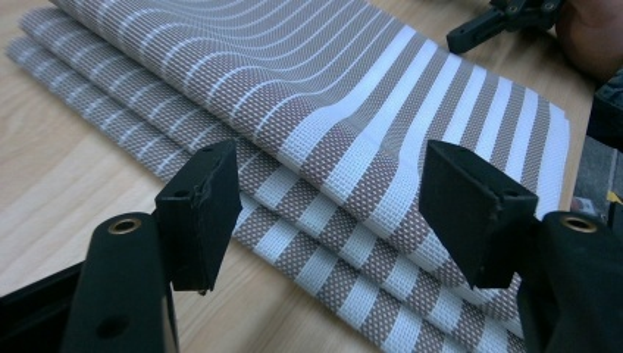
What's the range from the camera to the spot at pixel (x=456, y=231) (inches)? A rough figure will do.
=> The spot at pixel (x=456, y=231) sits about 3 in away.
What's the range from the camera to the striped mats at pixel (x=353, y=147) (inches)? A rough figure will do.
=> That's 5 in.
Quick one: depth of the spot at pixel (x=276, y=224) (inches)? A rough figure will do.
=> It's 6 in away.
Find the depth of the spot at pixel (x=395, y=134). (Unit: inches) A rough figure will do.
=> 8 in.
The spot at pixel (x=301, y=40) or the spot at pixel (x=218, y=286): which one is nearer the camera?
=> The spot at pixel (x=218, y=286) sits closer.
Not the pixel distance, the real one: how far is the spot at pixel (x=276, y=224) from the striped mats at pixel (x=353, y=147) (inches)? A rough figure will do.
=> My estimate is 2 in.
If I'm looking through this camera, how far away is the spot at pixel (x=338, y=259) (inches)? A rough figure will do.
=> I'd estimate 6 in.
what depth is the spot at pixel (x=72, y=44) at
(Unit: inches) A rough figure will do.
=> I'd say 6 in.
